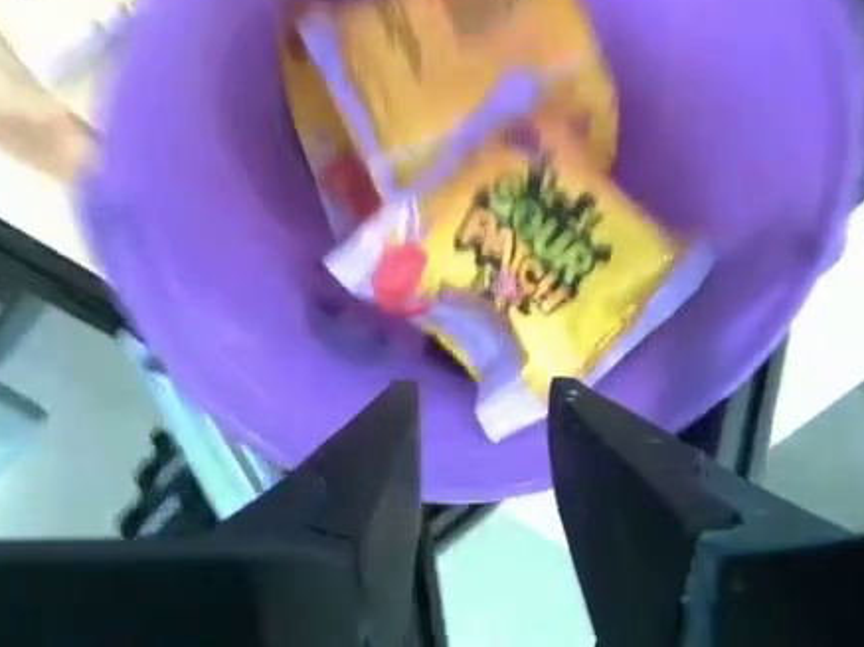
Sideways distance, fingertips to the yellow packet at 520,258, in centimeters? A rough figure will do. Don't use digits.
right: one centimetre
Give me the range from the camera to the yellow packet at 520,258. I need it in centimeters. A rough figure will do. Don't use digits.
sixteen centimetres
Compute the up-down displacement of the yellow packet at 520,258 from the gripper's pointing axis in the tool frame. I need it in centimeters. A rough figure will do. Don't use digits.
up: one centimetre
